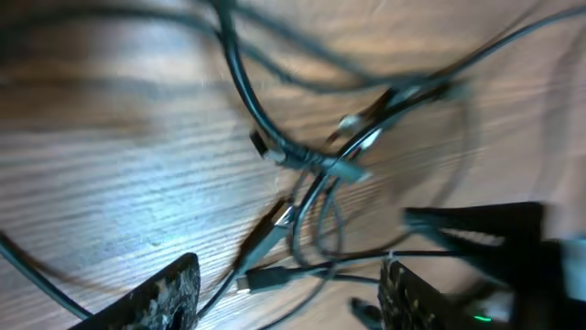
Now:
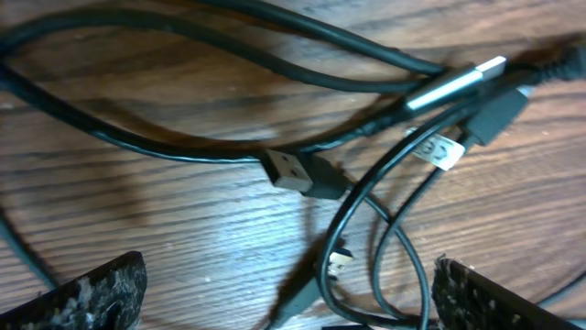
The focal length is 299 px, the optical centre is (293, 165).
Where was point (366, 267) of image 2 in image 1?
[306, 218]
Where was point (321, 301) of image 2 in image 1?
[271, 249]
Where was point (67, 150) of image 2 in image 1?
[58, 126]
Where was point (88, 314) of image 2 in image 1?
on the gripper
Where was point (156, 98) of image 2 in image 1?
[153, 80]
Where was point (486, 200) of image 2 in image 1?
[386, 162]
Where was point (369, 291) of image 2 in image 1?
[306, 237]
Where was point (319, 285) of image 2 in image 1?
[275, 234]
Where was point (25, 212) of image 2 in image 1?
[0, 189]
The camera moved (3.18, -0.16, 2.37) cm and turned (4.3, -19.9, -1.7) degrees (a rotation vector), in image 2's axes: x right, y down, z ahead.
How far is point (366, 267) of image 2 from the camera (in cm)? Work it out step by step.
Same point in image 1: (306, 218)
Lens distortion: small
Without the rotation = (306, 218) rotated by (-4.3, 19.9, 1.7) degrees = (415, 249)
Parallax in x = 415 - 366 = 49 px
Pixels from centre = 415 - 293 = 122 px
Depth = (focal length · move right - pixels from centre · move ahead) / parallax = (299 · 3.18 - 122 · 2.37) / 49 = (950.82 - 289.14) / 49 = 661.68 / 49 = 13.5 cm
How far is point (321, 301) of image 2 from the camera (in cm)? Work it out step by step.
Same point in image 1: (271, 249)
Lens distortion: small
Without the rotation = (271, 249) rotated by (-4.3, 19.9, 1.7) degrees = (375, 278)
Parallax in x = 375 - 321 = 54 px
Pixels from centre = 375 - 293 = 82 px
Depth = (focal length · move right - pixels from centre · move ahead) / parallax = (299 · 3.18 - 82 · 2.37) / 54 = (950.82 - 194.34) / 54 = 756.48 / 54 = 14.0 cm
